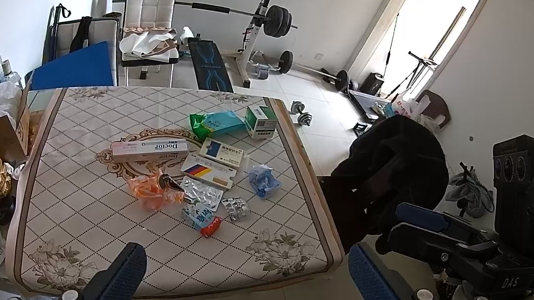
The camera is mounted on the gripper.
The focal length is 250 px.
### Based on this photo, what's the distance between the orange wrapper near (152, 191) and the table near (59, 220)?
approx. 10.2 inches

### Depth of the green bag from the viewer?
approx. 29.2 inches

### The blue crumpled wrapper near (264, 180) or the orange wrapper near (152, 191), which one's closer?
the orange wrapper

### Estimate the blue crumpled wrapper near (264, 180)'s real width, not how big it looks in the image.
approx. 2.9 inches

### Which is the more distant of the dark chair and the blue-red carton?
the dark chair

### Estimate the distance between the camera and the Doctor toothpaste box.
approx. 24.5 inches

